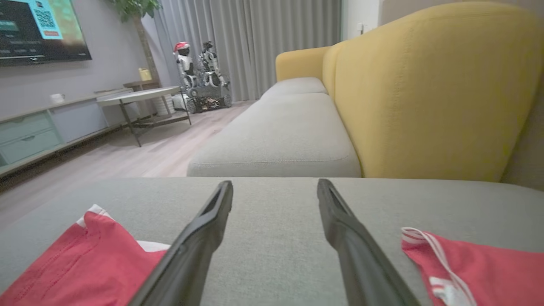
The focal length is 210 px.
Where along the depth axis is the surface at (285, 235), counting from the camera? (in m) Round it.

Approx. 0.29 m

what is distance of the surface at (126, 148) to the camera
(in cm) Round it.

Approx. 203 cm

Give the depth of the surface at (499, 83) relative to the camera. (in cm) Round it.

Approx. 38 cm

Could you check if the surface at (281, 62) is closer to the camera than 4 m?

Yes

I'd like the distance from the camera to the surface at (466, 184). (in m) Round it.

Approx. 0.38 m

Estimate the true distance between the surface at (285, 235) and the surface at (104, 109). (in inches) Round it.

Approx. 109 in

